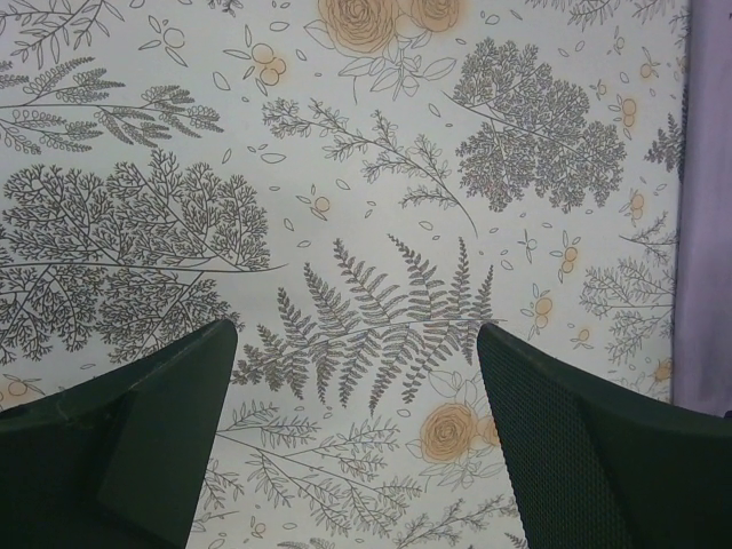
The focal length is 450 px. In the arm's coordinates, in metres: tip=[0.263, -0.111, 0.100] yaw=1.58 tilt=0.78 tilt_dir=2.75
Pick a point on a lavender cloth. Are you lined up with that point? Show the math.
Lavender cloth: pixel (702, 337)
Spot straight below the gripper: (296, 289)
Gap right in the picture ≈ 0.312 m
Gap up in the picture ≈ -0.059 m
Picture right, in the arm's axes = (cos(yaw), sin(yaw)) = (cos(1.58), sin(1.58)) = (-0.009, 1.000)
Picture up, in the arm's axes = (-sin(yaw), cos(yaw)) = (-1.000, -0.009)
Move = gap right * picture right + gap up * picture up = 0.312 * (-0.009, 1.000) + (-0.059) * (-1.000, -0.009) = (0.056, 0.313) m
Target = tip + move = (0.263, -0.111) + (0.056, 0.313) = (0.319, 0.202) m
Length of the move = sqrt(0.056^2 + 0.313^2) = 0.318 m
Lined up (within 0.02 m)? 0.318 >= 0.02, so no
